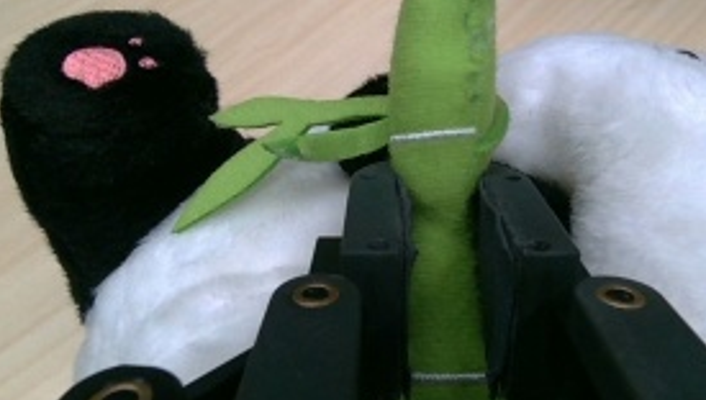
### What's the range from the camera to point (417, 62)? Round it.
9 centimeters.

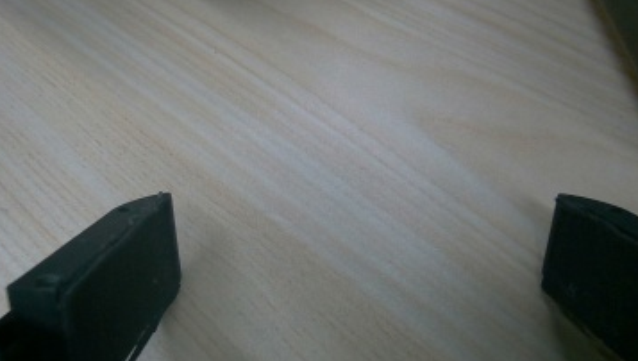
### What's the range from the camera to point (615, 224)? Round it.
7 centimeters.

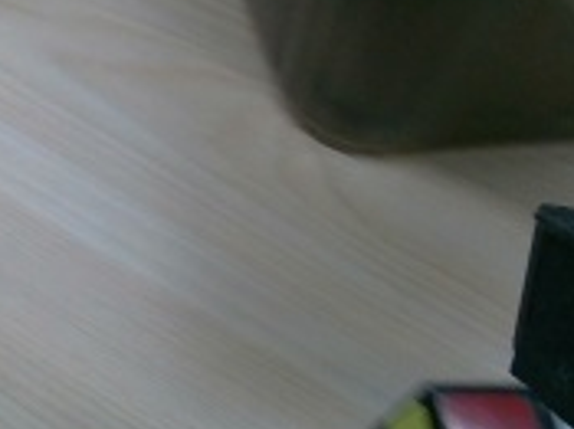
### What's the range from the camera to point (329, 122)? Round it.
22 centimeters.

